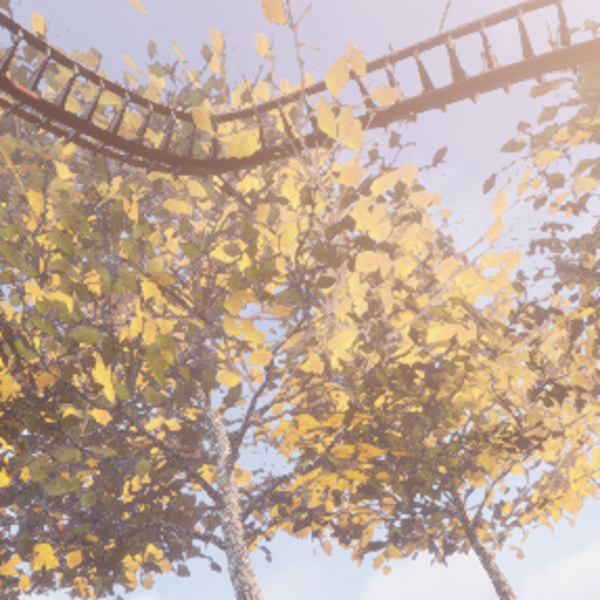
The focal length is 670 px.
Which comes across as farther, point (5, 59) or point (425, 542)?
point (425, 542)

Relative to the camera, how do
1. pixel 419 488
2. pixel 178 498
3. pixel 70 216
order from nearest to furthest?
pixel 70 216
pixel 419 488
pixel 178 498

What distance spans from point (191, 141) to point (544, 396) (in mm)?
15802

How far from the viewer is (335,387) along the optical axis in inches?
1308

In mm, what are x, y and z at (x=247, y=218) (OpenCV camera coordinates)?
(-2381, -3255, 29311)

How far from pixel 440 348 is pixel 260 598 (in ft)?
43.6

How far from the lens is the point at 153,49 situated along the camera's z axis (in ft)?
88.9

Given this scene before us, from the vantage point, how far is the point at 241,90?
100 ft

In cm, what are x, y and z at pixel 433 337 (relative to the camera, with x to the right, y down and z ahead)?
(474, 155, 2522)

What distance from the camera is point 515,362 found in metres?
28.3

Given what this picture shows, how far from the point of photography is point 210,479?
35.7 meters

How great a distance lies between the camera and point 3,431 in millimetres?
21141

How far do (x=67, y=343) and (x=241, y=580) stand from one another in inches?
415

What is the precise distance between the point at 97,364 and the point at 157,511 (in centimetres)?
1001

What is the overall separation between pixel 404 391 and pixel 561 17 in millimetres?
11972

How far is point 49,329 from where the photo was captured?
19.8 metres

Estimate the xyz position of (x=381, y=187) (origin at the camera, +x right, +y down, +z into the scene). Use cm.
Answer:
(248, -344, 2302)

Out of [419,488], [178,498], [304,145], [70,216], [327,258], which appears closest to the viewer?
[70,216]

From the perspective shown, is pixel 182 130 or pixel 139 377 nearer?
pixel 139 377

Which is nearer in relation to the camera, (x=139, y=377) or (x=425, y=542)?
(x=139, y=377)

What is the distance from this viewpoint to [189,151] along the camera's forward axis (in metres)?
22.2

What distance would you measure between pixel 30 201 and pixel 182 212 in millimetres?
6483

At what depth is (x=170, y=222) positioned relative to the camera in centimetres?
3066
